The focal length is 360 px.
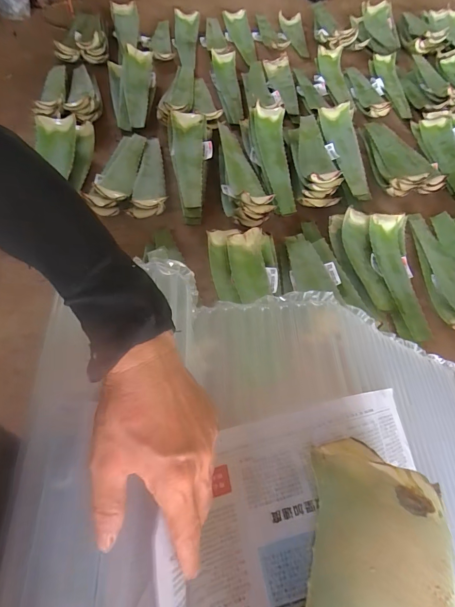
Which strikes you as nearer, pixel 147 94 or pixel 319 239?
pixel 319 239

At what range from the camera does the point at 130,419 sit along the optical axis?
233 mm

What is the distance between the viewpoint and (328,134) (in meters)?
1.265

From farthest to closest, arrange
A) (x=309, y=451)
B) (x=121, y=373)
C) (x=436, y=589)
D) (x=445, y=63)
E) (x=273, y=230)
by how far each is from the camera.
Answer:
1. (x=445, y=63)
2. (x=273, y=230)
3. (x=309, y=451)
4. (x=436, y=589)
5. (x=121, y=373)

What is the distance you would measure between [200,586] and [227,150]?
113.7cm

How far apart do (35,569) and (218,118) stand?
4.434 feet

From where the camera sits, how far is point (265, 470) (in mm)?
355

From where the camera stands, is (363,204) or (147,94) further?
(147,94)

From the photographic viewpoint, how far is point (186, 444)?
0.243 m

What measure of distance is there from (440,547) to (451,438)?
0.485 meters

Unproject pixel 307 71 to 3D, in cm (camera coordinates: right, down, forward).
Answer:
(39.8, -115.9, 167.0)

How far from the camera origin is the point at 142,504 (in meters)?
0.285

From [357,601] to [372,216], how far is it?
989 millimetres

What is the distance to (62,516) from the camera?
279 millimetres

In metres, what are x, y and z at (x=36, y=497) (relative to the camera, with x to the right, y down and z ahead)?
(-0.146, 0.147, 0.290)

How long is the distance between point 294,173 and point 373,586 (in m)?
1.153

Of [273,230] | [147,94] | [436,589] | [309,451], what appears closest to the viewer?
[436,589]

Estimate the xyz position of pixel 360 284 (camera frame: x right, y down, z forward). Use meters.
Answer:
(0.382, -0.058, 1.008)

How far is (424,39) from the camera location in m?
1.703

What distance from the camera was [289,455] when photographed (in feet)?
1.189

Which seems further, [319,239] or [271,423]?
[319,239]

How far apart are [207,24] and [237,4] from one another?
31.0 centimetres

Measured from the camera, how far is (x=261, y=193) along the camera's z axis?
1.074 meters
